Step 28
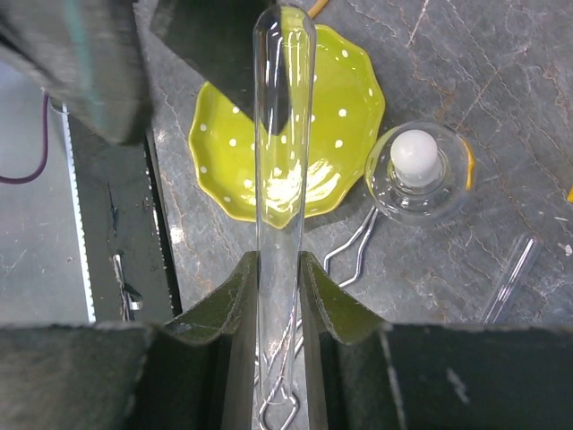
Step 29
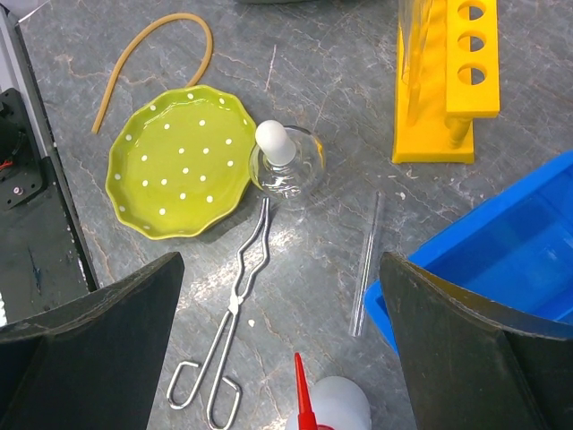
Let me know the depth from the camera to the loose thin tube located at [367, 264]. 34.9 cm
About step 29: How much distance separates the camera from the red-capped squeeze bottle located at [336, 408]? 24.7 cm
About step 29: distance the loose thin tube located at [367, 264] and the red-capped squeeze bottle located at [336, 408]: 14.2 cm
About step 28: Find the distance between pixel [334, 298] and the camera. 9.5 cm
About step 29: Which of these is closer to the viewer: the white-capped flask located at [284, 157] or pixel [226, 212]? the white-capped flask located at [284, 157]
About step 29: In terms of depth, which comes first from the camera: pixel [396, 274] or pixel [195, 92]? pixel [396, 274]
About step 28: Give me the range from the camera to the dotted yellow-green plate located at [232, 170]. 35.8 cm
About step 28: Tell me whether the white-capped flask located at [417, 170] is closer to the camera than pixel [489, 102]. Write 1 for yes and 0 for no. 1
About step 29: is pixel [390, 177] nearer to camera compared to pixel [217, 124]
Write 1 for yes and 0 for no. 1
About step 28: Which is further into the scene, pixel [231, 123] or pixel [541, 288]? pixel [231, 123]
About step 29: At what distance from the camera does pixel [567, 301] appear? 29.6 cm
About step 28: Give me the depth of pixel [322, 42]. 32.5 cm
